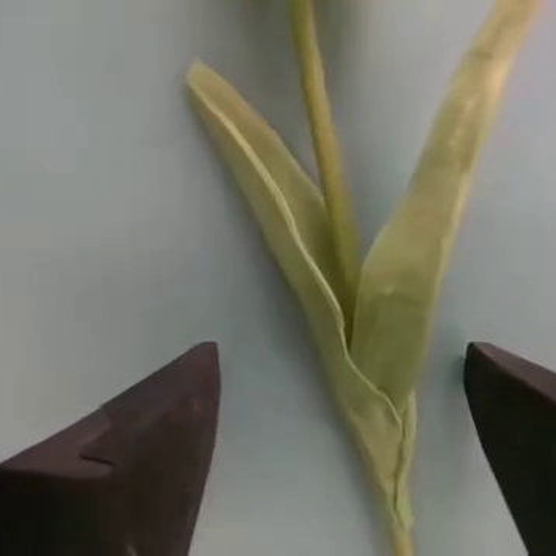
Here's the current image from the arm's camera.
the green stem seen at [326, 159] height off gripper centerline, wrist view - up by 0.042m
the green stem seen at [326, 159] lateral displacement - left by 0.007m
